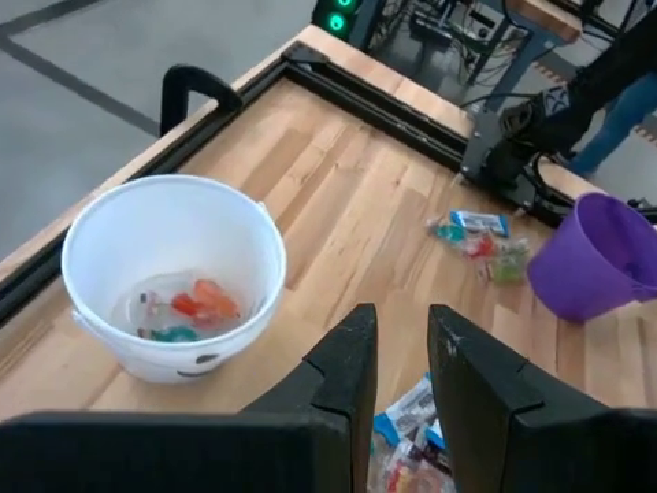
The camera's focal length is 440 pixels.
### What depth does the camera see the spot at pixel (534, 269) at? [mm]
Roughly 575mm.

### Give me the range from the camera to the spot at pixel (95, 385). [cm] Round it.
It's roughly 36cm from the lens.

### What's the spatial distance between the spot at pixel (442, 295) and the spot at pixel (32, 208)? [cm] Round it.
It's about 138cm.

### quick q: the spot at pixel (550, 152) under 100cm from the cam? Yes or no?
yes

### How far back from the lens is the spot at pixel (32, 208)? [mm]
1418mm.

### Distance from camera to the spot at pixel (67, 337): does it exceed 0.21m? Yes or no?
yes

